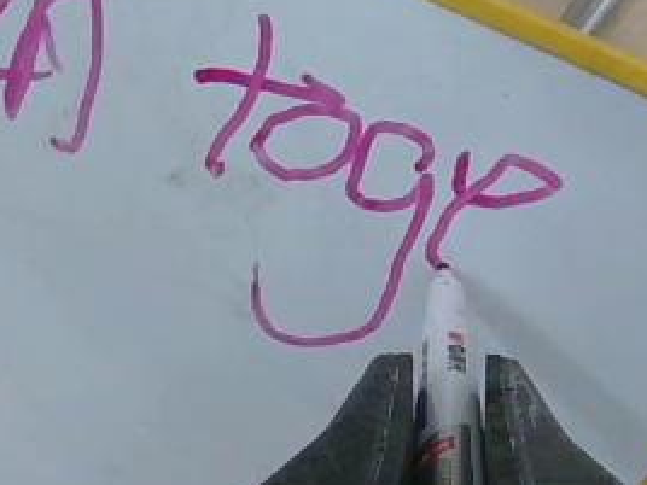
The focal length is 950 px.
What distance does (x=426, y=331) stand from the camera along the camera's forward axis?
16.7 cm

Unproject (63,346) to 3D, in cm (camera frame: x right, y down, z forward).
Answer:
(-5.8, 2.4, 22.5)

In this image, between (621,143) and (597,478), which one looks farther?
(621,143)

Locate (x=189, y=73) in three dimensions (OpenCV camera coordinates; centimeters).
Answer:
(-2.5, -3.3, 19.1)

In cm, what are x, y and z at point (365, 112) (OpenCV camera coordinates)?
(0.9, -2.5, 18.5)

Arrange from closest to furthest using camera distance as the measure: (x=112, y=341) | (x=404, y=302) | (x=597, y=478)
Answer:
(x=597, y=478) < (x=404, y=302) < (x=112, y=341)

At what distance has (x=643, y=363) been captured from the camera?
19.2 cm

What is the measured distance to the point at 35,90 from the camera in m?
0.202

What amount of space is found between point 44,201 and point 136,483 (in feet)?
0.232

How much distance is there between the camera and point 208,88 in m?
0.191

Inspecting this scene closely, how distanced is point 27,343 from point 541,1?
0.647 ft

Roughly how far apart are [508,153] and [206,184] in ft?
0.204

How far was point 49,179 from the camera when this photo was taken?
209 millimetres

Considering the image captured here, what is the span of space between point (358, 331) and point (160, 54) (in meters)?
0.069

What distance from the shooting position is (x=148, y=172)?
203 millimetres

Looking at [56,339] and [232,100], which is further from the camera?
[56,339]

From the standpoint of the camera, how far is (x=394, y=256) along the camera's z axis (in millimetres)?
196

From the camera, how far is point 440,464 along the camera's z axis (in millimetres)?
116

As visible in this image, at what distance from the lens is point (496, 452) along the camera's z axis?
0.337 feet

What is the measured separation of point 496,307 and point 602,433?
0.038 metres

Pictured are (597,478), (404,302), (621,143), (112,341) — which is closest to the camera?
(597,478)

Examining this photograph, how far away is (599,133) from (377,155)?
0.142 ft
